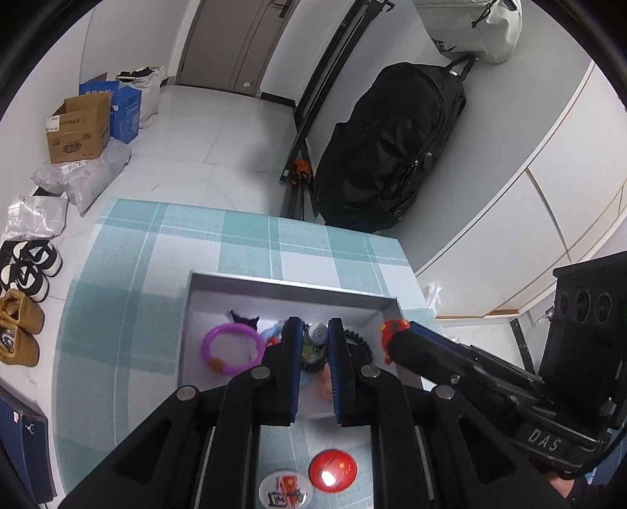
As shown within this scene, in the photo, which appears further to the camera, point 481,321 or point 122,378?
point 481,321

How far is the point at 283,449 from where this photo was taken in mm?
151

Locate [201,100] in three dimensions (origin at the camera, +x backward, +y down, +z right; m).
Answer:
(-1.434, -1.333, -0.891)

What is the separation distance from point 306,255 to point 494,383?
0.25 metres

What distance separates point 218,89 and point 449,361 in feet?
8.35

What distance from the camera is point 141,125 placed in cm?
93.1

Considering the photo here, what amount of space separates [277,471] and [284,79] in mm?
2514

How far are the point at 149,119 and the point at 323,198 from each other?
1298 mm

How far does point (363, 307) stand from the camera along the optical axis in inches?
8.78

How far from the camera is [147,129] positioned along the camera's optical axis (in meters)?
0.97

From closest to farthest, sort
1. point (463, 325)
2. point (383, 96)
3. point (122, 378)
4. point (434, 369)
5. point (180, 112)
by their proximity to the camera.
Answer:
point (434, 369), point (122, 378), point (383, 96), point (463, 325), point (180, 112)

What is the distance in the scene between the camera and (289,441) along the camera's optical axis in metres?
0.16

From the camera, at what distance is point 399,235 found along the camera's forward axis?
556 mm

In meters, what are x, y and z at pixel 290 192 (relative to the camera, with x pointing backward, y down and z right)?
(-1.046, -0.332, -0.100)

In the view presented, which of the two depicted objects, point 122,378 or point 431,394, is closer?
point 431,394

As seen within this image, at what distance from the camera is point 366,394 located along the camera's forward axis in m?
0.07

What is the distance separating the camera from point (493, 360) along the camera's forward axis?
0.12m

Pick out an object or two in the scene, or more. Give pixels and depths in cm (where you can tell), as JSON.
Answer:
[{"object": "black bag", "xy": [387, 152], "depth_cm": 40.0}, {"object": "small silver-and-green trinket", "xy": [316, 336], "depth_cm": 11.7}, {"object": "grey open box", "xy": [292, 288], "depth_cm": 18.3}, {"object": "purple ring bracelet", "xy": [231, 348]}]
